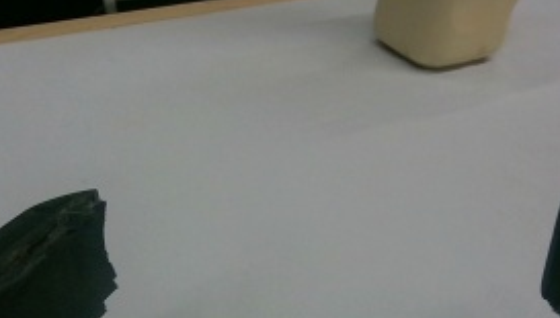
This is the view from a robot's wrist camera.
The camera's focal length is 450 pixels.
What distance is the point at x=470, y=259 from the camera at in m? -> 0.189 m
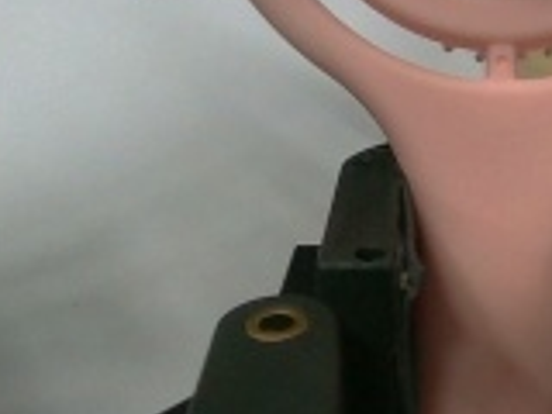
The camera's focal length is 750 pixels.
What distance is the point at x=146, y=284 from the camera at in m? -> 0.255 m
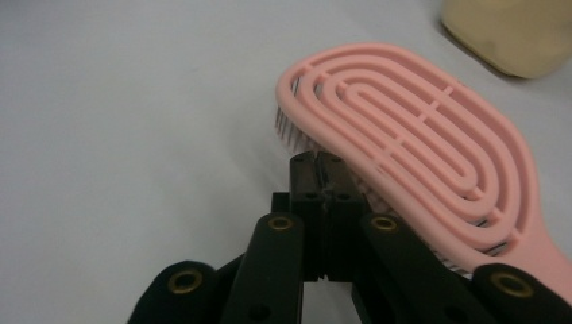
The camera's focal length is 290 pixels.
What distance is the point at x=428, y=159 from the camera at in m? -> 0.105 m
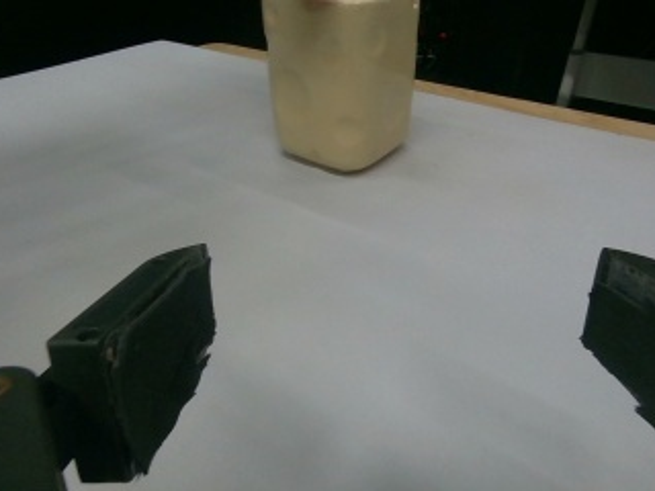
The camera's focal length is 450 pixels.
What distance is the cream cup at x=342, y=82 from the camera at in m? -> 0.268 m
